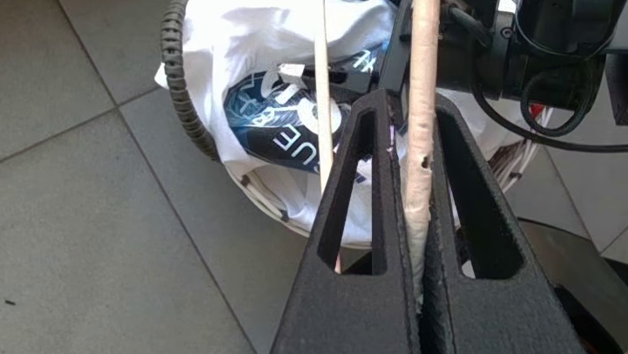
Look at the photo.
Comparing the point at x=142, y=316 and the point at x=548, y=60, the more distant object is the point at x=142, y=316.
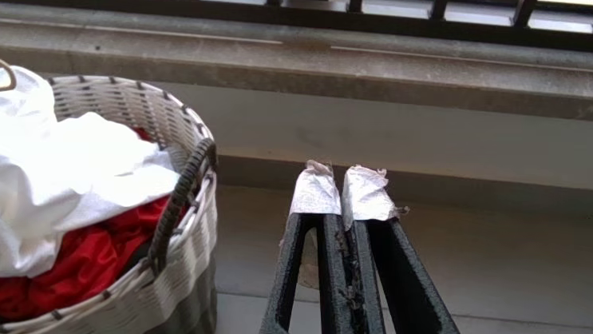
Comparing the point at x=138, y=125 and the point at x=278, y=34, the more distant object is the point at x=278, y=34.
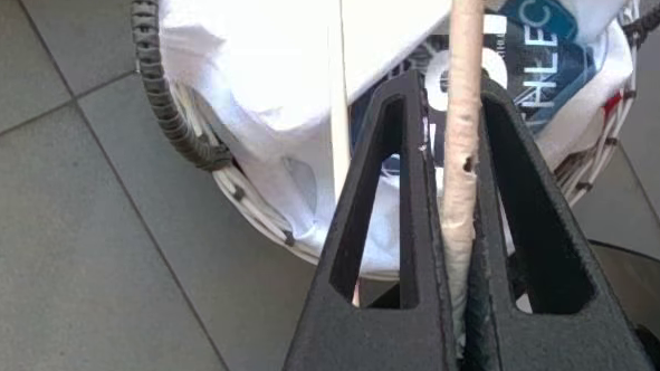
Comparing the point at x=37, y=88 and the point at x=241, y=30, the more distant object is the point at x=37, y=88.
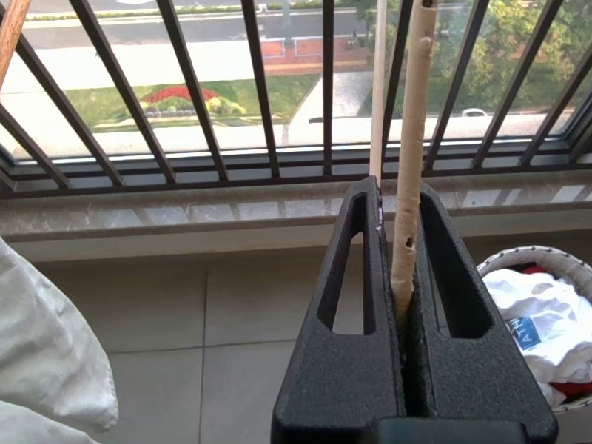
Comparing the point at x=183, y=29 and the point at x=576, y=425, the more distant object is the point at x=576, y=425.
